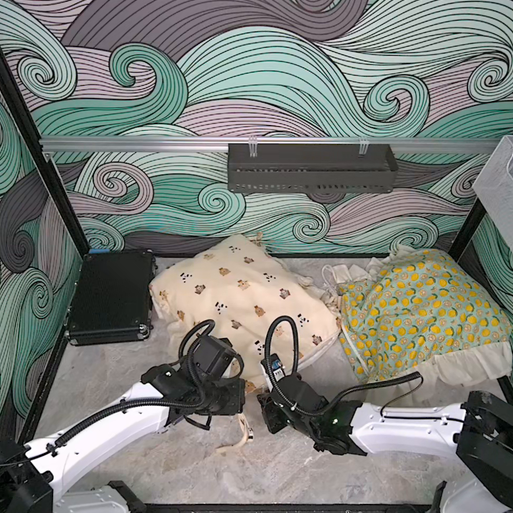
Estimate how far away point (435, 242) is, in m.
1.25
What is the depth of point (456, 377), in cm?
93.9
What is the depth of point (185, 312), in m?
0.98
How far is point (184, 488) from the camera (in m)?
0.80
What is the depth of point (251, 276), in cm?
102.3
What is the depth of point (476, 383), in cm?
95.9
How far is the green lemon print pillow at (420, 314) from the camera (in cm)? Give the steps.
Edges: (339, 318), (501, 309)
True size ≈ 41.9 cm
Size in pixels = sqrt((501 - 339)^2 + (318 - 309)^2) = 162 px
Focal length ≈ 390 px
Depth = focal length * true size / size in pixels = 390 * 41.9 / 162 = 100.9 cm
